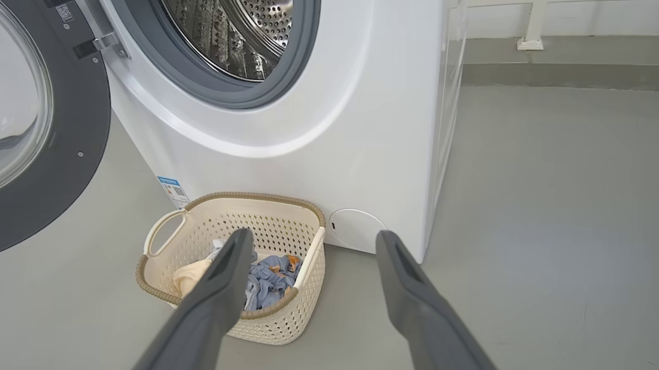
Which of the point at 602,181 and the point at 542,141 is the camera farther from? the point at 542,141
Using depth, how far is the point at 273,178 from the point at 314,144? 5 in
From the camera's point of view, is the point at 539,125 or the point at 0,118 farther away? the point at 539,125
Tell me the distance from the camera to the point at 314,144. 17 in
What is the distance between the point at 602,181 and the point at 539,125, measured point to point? 9 in
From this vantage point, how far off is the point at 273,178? 20 in
